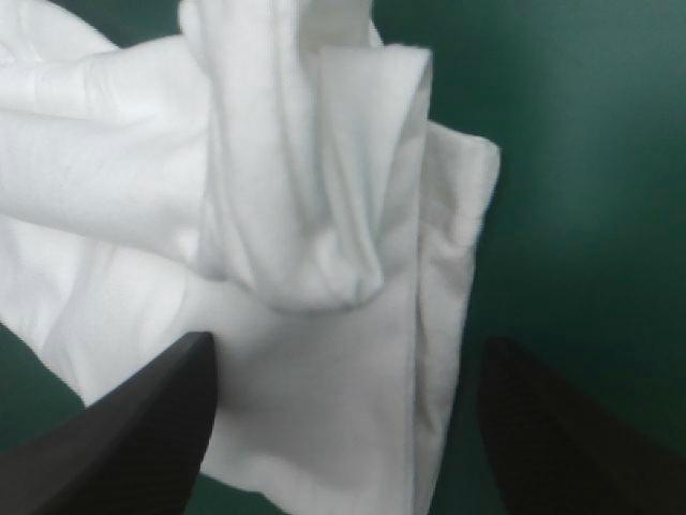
**Question:** Find the distance between the surface at (x=164, y=489) and the camera. [inches]
**Answer:** 3.7 in

**Question:** Find the distance between the surface at (x=672, y=468) and the camera. [inches]
**Answer:** 2.8 in

**Question:** Find the distance between the surface at (x=449, y=83) and the camera. [inches]
**Answer:** 4.9 in

**Question:** Find the distance between the surface at (x=143, y=458) and the camera. [inches]
**Answer:** 3.2 in

**Question:** Find the distance between the surface at (x=177, y=442) and the camera. [inches]
**Answer:** 3.9 in

**Question:** Find the distance between the surface at (x=567, y=102) and the camera. [inches]
**Answer:** 4.4 in

**Question:** Depth estimate for the surface at (x=636, y=96), please. [inches]
**Answer:** 4.1 in

**Question:** distance from the surface at (x=143, y=458) to the surface at (x=449, y=83), in inches?
**Answer:** 3.9 in

